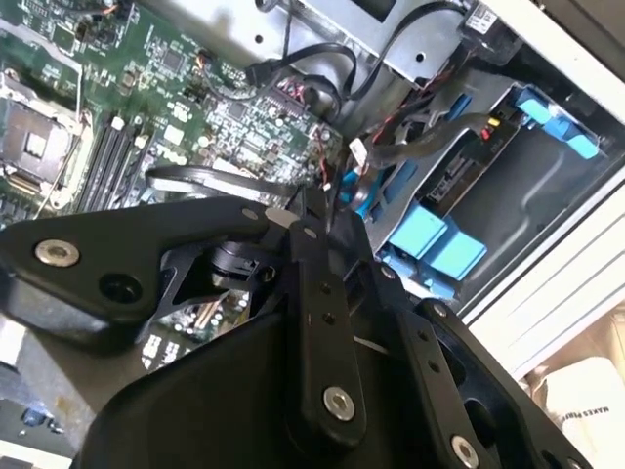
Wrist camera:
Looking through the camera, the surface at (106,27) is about 0.280 meters away.
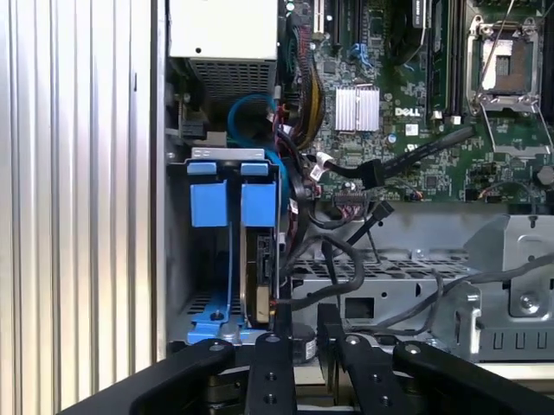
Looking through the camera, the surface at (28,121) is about 0.347 meters away.
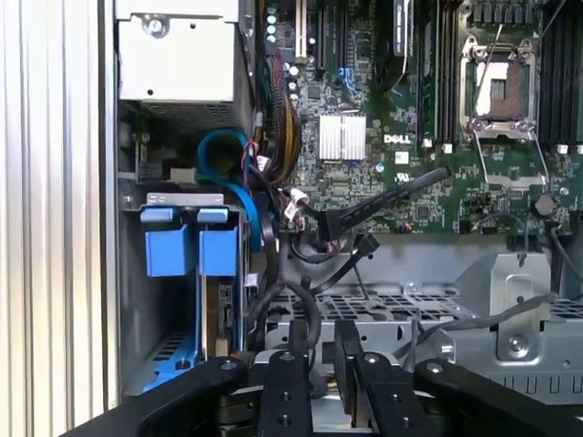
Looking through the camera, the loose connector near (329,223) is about 0.339 meters away.
